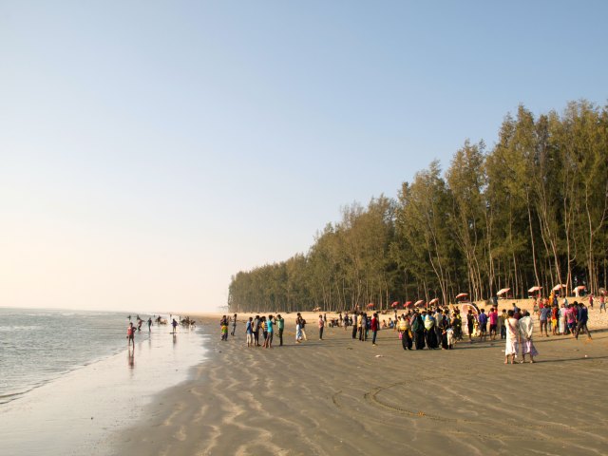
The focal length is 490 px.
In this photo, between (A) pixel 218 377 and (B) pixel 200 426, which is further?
(A) pixel 218 377

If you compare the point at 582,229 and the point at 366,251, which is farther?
the point at 366,251

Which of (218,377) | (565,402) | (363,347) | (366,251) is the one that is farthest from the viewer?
(366,251)

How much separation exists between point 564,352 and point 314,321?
51.9 m

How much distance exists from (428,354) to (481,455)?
15714 mm

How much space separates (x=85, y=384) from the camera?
1712 centimetres

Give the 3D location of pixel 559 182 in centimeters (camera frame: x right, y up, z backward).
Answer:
(2501, 443, -4831)

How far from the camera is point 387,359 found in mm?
20297

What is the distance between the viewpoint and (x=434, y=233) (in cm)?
6519

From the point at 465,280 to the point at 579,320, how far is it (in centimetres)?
4409

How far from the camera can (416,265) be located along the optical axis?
7200cm

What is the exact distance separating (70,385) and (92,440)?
9.54 metres

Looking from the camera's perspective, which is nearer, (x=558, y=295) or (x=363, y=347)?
(x=363, y=347)

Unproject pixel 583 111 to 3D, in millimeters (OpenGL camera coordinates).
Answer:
(26051, 10836, -45875)

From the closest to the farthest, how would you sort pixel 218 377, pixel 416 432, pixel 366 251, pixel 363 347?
pixel 416 432
pixel 218 377
pixel 363 347
pixel 366 251

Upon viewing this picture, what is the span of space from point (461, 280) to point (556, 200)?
80.1 feet

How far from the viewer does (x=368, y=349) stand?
2598 cm

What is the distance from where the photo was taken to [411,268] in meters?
71.6

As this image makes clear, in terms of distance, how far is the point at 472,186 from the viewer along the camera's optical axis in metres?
57.0

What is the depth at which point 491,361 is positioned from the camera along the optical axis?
60.7 ft

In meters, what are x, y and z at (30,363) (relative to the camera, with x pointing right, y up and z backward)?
(-14.66, -7.26, -26.44)

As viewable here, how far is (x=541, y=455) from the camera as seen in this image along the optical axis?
21.6 feet

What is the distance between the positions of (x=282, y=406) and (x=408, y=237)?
6046 cm
